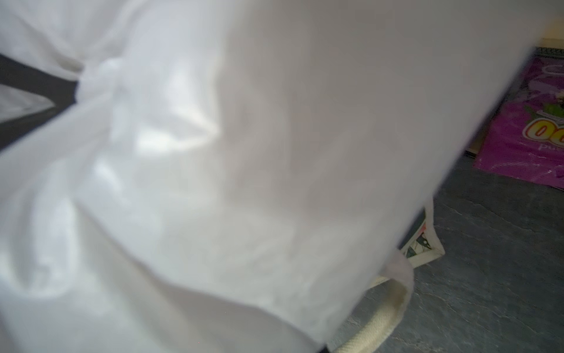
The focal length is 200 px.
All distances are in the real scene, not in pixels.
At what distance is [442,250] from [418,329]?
95mm

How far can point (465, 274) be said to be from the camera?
0.794ft

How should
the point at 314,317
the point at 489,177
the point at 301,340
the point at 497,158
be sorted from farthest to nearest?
the point at 489,177, the point at 497,158, the point at 314,317, the point at 301,340

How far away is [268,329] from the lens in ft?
0.199

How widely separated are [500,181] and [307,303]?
13.18 inches

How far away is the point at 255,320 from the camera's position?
0.268ft

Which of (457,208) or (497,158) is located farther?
(457,208)

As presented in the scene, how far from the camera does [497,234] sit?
0.246m

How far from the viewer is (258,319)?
0.269 feet

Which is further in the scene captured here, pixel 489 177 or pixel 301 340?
pixel 489 177

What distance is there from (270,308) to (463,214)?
31.8 centimetres

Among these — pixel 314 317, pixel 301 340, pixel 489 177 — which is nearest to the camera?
pixel 301 340

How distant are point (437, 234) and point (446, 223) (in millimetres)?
18

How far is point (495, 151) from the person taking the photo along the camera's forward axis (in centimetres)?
23.0

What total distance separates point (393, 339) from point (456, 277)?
0.344ft

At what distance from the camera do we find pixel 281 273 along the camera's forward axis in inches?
3.67

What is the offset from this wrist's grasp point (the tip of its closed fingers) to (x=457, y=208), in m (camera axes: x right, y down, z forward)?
(0.240, -0.001, 0.180)

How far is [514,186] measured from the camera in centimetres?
25.9

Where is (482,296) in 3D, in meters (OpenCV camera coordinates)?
(0.229, 0.137, 0.229)

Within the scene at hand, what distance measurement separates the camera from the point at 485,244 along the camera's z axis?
9.69 inches

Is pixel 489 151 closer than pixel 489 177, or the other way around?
pixel 489 151

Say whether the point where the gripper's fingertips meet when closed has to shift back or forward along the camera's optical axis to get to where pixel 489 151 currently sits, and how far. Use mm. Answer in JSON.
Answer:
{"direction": "forward", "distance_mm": 140}

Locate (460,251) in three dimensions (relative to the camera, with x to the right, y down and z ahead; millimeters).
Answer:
(224, 97, 253)

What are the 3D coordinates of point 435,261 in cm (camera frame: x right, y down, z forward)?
(19.7, 11.2, 25.9)

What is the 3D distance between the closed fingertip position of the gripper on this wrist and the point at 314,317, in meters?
0.020

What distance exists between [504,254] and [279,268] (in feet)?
0.999
